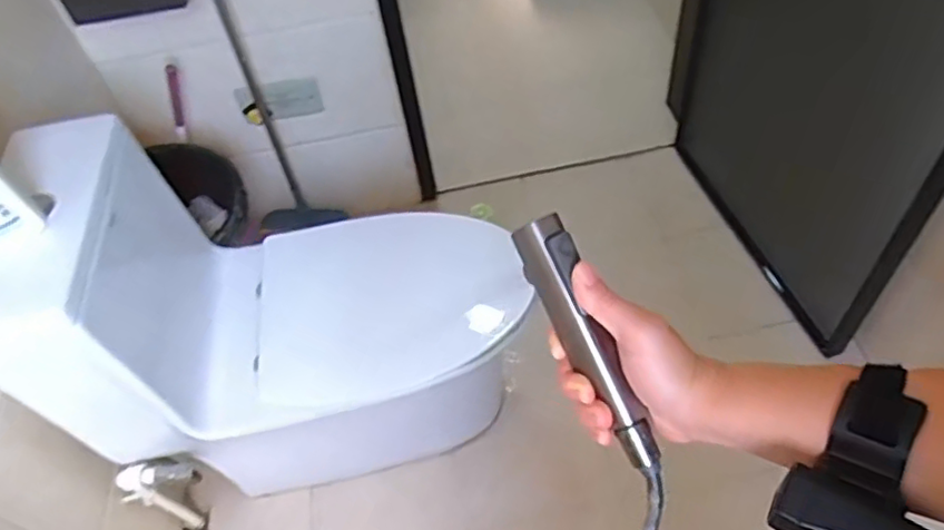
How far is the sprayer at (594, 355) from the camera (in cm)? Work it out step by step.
Edge pixels: (532, 220), (641, 469)
True size ≈ 17.3 cm
Size in the image = √((641 − 532)² + (469 − 220)²) = 272 px
Focal length ≈ 680 px
Depth = focal length × true size ÷ size in the image = 680 × 17.3 ÷ 272 = 43.2 cm
